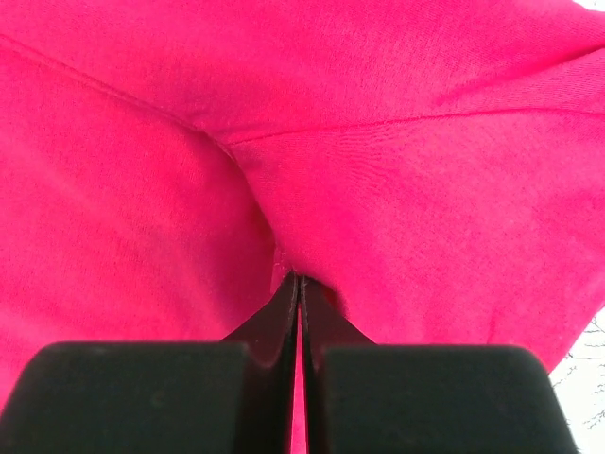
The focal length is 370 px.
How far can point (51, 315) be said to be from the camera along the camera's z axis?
0.466ft

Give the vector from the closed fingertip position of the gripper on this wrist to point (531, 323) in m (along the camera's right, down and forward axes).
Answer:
(0.107, 0.023, 0.020)

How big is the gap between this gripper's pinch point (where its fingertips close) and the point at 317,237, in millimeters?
21

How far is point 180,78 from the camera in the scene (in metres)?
0.11

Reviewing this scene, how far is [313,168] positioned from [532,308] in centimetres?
12.2

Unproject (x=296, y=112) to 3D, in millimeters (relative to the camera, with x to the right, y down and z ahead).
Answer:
(-2, -39, 121)

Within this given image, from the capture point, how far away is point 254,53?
0.373 feet

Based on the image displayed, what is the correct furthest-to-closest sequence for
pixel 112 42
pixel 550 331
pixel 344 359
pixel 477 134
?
pixel 550 331 > pixel 477 134 > pixel 112 42 > pixel 344 359

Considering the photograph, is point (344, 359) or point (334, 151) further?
point (334, 151)

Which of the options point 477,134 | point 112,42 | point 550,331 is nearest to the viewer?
point 112,42

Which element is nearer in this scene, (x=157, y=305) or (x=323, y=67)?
(x=323, y=67)

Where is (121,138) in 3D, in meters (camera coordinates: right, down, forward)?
(-0.061, -0.031, 0.123)

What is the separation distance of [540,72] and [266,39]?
96mm

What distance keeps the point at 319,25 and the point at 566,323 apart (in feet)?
0.55

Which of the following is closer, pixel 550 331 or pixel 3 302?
pixel 3 302

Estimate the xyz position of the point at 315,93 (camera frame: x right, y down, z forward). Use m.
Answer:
(0.004, -0.045, 0.120)

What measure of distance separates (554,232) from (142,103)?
0.17 metres

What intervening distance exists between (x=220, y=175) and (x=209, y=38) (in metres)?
0.04

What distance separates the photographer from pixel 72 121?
12.0cm

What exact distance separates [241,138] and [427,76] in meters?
0.07

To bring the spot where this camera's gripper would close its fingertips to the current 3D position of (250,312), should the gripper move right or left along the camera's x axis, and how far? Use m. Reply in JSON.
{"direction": "left", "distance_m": 0.020}

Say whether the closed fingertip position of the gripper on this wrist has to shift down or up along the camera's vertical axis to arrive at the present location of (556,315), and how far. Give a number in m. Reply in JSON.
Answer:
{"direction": "down", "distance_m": 0.019}

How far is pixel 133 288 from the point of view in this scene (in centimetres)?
14.5

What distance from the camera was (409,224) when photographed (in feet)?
0.47

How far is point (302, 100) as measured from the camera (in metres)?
0.12

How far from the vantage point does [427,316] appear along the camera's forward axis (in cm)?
16.4

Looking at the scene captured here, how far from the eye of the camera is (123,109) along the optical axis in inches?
4.76
